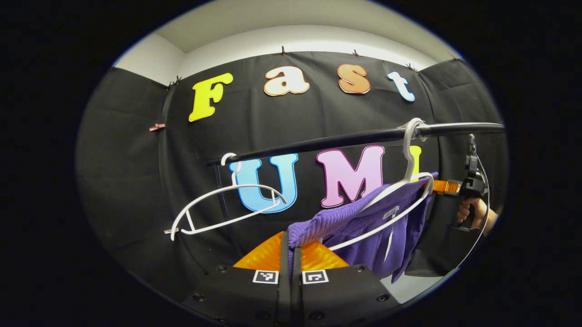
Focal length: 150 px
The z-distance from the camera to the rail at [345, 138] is 16.9cm.
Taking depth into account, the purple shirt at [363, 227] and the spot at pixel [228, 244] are 82.7cm apart.
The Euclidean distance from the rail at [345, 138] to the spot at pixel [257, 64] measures 79.4cm.
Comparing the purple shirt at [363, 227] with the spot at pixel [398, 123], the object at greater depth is the spot at pixel [398, 123].
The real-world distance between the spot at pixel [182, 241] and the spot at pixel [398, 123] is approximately 153.7cm.
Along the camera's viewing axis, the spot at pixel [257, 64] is 60.9cm out.
